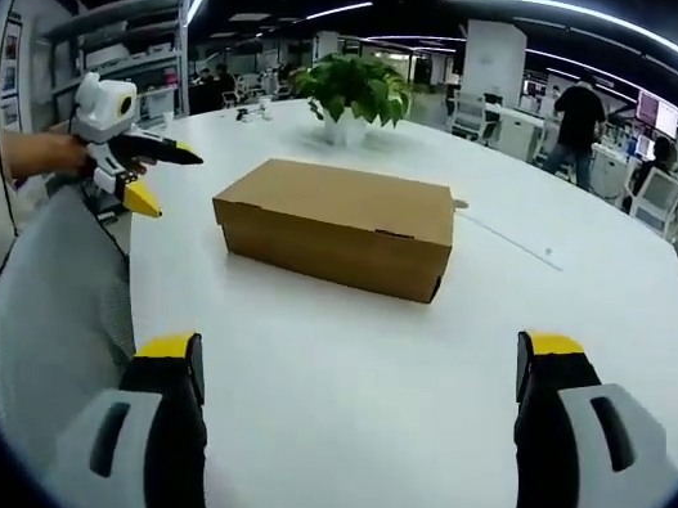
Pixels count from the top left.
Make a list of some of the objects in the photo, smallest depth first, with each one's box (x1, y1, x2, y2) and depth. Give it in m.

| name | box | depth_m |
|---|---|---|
| brown cardboard box | [212, 159, 454, 304] | 0.273 |
| green potted plant | [295, 54, 412, 147] | 0.707 |
| white office chair | [494, 116, 535, 162] | 2.582 |
| white office chair | [448, 91, 499, 144] | 3.064 |
| white pillar | [461, 21, 526, 108] | 4.283 |
| white pillar | [430, 53, 448, 85] | 5.434 |
| white pillar | [313, 32, 338, 66] | 5.590 |

